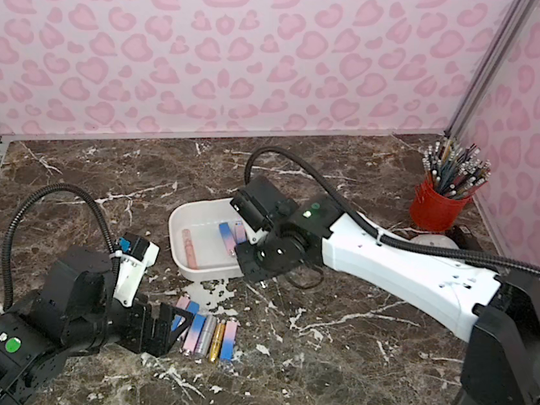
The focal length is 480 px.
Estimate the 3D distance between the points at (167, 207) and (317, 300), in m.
0.38
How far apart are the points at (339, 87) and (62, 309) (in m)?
0.89
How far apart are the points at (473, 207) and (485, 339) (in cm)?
75.0
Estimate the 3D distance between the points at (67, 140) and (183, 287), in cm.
51.8
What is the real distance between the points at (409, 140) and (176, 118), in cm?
59.5
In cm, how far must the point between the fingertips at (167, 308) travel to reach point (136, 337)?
10.7
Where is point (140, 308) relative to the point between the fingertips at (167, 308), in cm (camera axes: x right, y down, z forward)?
-2.9, -2.7, -10.3
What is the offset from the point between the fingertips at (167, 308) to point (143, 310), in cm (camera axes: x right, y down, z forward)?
-2.4, -2.7, -10.7
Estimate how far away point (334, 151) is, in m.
1.21
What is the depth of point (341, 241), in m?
0.57
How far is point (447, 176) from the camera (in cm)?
99.2
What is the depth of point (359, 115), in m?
1.24
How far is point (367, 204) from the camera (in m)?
1.10
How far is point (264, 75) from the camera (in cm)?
114.4
